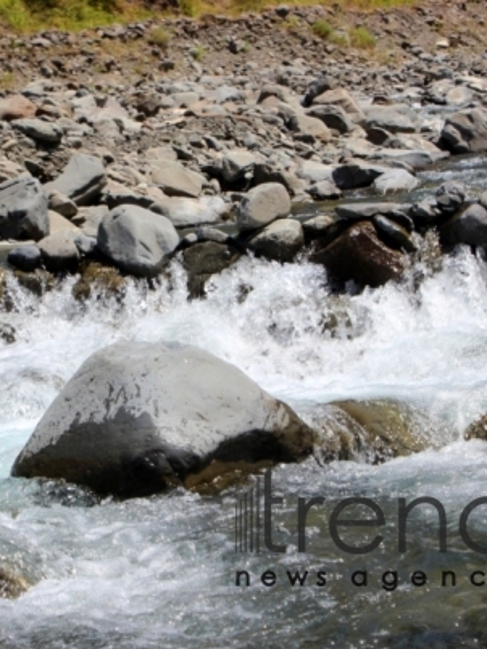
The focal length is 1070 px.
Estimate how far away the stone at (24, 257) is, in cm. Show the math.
Edge pixels: (6, 257), (42, 257)
Real size ≈ 34.4 cm
Apparent size = 42 − 6 = 36 px
Depth = focal length × real size ÷ apparent size = 1070 × 34.4 ÷ 36 = 1022.4 cm
